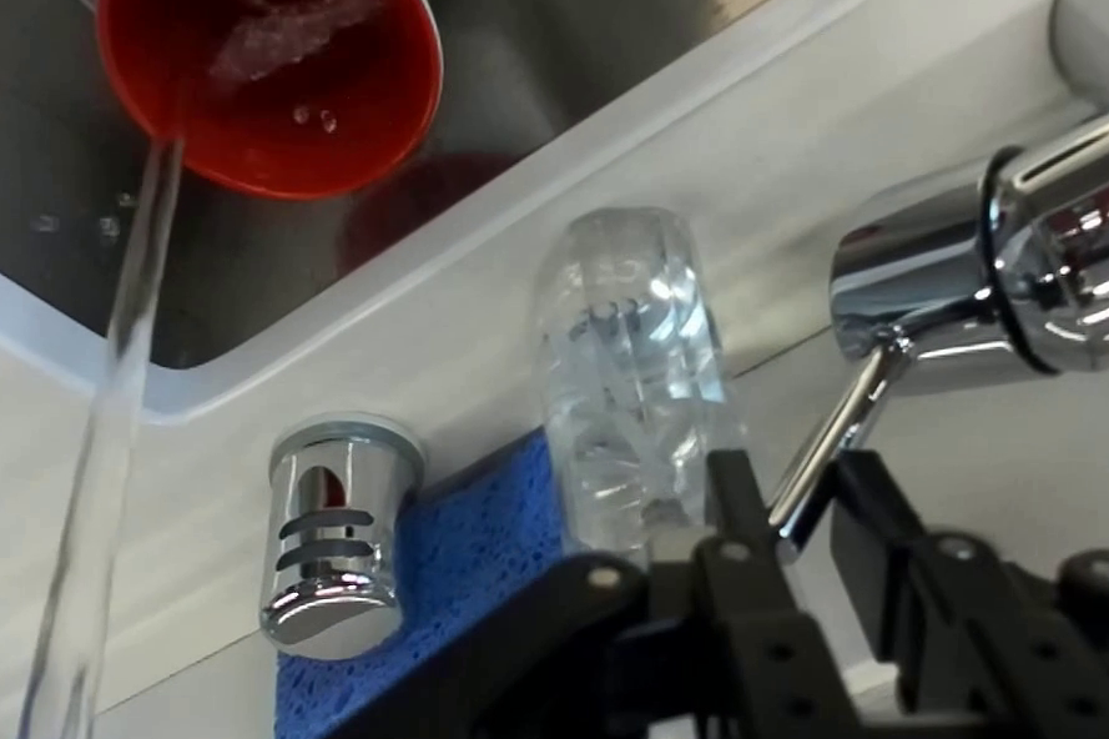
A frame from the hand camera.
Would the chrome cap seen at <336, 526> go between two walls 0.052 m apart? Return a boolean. True
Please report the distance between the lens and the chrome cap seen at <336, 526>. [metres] 0.24
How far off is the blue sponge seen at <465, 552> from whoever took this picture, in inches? 10
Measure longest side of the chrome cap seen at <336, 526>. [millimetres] 67
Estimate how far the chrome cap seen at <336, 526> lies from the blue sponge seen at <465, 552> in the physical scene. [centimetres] 4
